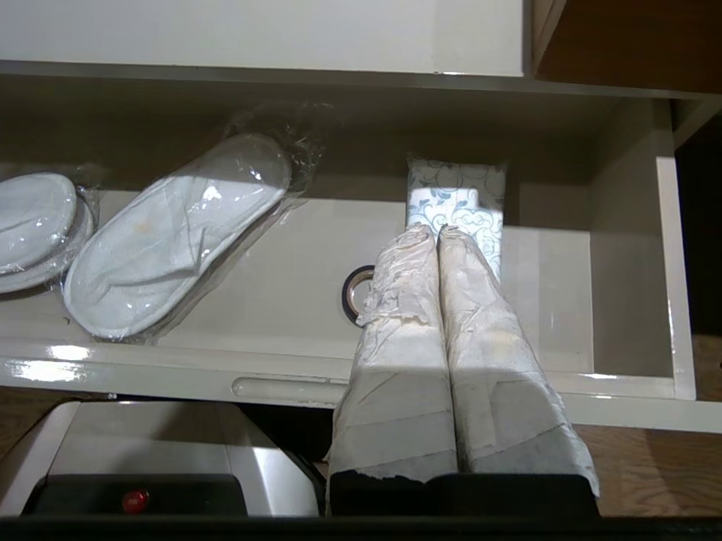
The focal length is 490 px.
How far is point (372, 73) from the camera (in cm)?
35.1
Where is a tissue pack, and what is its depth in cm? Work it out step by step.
Location: (456, 195)
Edge pixels: (406, 216), (502, 220)
Span in pixels = √((502 - 406)² + (220 - 216)²) = 96 px
Actual span ≈ 9.9 cm
Depth = focal length × actual span / span in pixels = 490 × 9.9 / 96 = 50.5 cm
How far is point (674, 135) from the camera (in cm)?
40.7
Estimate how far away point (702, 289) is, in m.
0.917
